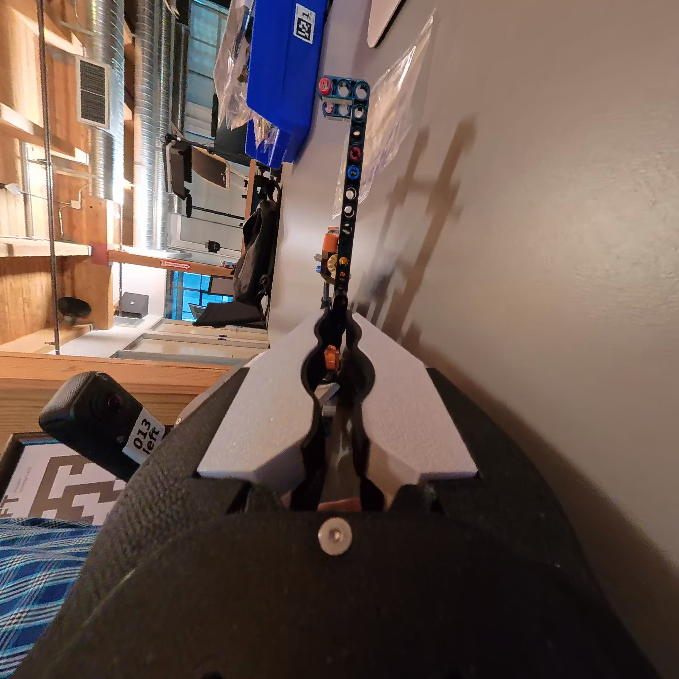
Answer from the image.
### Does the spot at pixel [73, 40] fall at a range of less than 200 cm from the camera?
no

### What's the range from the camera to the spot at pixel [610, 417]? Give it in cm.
about 6.6 cm

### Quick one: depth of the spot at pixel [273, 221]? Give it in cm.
about 85.7 cm

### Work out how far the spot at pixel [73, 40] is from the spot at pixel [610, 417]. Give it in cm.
about 610.0 cm

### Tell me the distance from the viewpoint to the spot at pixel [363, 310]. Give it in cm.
about 20.5 cm

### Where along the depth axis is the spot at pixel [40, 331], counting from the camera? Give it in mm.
about 3992 mm

